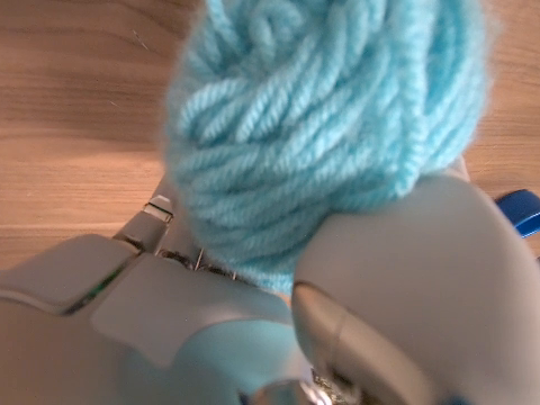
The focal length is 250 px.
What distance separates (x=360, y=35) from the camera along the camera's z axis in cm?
6.0

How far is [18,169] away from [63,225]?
0.078 metres

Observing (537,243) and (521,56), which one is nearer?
(521,56)

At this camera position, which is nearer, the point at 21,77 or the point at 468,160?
the point at 21,77

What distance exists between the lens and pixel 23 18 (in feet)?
0.490

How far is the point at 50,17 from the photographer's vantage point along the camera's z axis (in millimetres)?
153

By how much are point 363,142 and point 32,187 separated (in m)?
0.306

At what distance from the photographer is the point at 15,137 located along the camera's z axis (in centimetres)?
19.4

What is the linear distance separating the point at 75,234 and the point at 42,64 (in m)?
0.185

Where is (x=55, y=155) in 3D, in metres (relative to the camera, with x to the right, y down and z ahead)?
(-0.197, -0.040, 0.212)

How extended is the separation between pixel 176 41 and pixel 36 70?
10.3cm

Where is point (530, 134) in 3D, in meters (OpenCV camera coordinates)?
(0.332, -0.080, 0.359)

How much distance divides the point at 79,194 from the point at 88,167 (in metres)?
0.038

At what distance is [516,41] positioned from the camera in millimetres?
257

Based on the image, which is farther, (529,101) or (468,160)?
(468,160)

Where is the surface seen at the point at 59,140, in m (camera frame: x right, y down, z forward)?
(-0.186, -0.051, 0.204)

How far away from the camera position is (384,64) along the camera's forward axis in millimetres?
60

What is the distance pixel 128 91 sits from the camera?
0.195m

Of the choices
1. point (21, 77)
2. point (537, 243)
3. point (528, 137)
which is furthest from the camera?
point (537, 243)

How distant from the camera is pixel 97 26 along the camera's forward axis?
0.163 meters

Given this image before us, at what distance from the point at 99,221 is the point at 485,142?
48.7cm

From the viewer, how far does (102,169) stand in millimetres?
234

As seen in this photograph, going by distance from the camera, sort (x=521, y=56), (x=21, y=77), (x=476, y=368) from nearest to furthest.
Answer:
(x=476, y=368)
(x=21, y=77)
(x=521, y=56)
